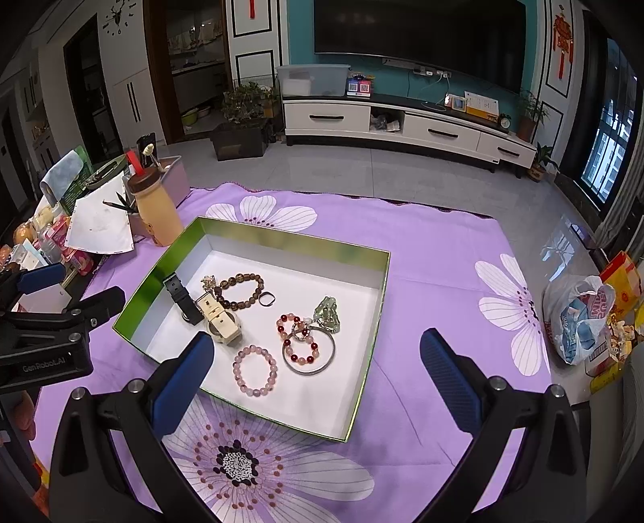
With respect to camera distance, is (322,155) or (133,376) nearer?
(133,376)

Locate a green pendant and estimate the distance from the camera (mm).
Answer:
(328,312), 298 mm

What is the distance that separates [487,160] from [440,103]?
591mm

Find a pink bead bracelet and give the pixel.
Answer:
(254, 370)

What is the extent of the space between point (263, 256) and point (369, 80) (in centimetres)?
167.6

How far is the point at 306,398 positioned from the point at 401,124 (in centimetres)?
179.3

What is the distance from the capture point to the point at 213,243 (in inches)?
14.50

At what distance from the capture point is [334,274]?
12.94 inches

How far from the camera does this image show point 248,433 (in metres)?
0.207

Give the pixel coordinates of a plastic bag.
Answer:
(580, 318)

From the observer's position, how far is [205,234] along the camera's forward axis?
356 millimetres

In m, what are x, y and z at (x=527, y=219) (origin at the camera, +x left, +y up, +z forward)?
(-1.393, 0.278, 1.201)

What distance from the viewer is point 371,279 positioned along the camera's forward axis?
0.316m

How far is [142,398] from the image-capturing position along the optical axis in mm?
56

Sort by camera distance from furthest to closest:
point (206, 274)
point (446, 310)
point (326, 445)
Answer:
1. point (206, 274)
2. point (446, 310)
3. point (326, 445)

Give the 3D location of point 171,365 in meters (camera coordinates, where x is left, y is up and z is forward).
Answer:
(0.057, -0.040, 0.077)

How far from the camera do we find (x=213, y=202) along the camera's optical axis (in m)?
0.482

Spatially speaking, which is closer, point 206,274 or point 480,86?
point 206,274

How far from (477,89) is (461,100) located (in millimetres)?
204

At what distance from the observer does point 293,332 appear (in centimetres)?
28.0
